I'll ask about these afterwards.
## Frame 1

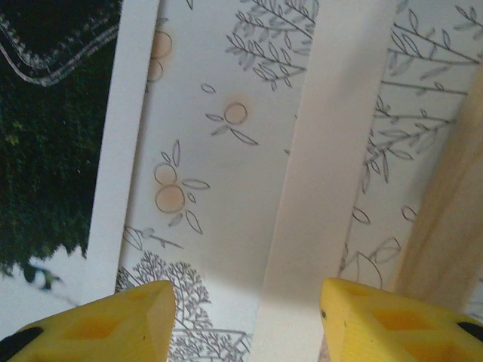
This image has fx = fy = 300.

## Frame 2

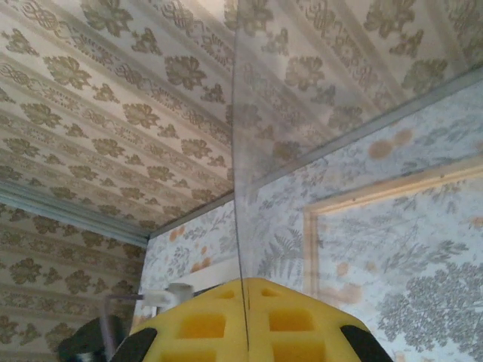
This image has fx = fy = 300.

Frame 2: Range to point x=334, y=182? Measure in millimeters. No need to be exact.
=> 543mm
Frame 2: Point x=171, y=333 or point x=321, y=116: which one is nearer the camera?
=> point x=171, y=333
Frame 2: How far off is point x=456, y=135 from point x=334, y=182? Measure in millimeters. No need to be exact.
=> 198mm
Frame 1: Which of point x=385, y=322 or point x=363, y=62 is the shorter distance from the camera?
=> point x=385, y=322
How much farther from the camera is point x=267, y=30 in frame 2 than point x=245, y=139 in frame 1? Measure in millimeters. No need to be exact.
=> 316mm
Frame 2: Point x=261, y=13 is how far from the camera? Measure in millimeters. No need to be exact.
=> 403mm
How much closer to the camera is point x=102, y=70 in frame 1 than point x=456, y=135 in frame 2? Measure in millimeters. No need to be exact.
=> 303mm
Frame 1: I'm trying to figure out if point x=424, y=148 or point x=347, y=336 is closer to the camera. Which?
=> point x=347, y=336
